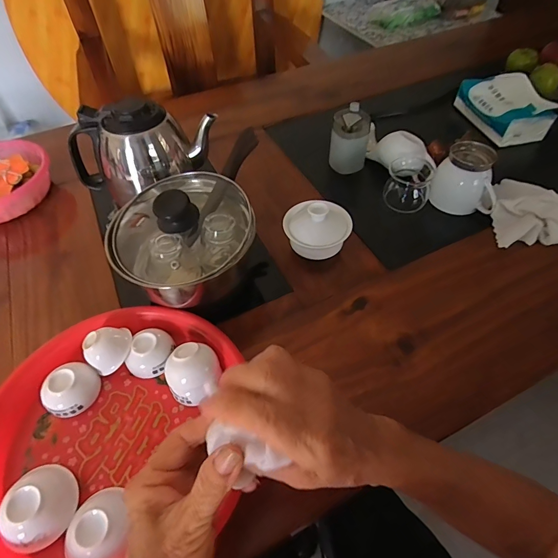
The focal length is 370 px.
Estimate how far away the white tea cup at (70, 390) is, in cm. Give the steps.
Edge pixels: (40, 390), (100, 390)
Actual size ≈ 6.1 cm
Size in pixels = 100 − 40 = 60 px
Distance from the camera = focal length × actual size / size in pixels = 370 × 6.1 / 60 = 37.6 cm
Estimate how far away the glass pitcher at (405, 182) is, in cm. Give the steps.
Edge pixels: (407, 156), (407, 214)
Actual size ≈ 8.6 cm
Size in pixels = 214 − 156 = 58 px
Distance from the camera = focal length × actual size / size in pixels = 370 × 8.6 / 58 = 54.9 cm
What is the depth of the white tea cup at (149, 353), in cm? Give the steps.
Edge pixels: (158, 328), (141, 378)
Actual size ≈ 5.7 cm
Size in pixels = √((158 − 141)² + (378 − 328)²) = 53 px
Distance from the camera = focal length × actual size / size in pixels = 370 × 5.7 / 53 = 39.8 cm
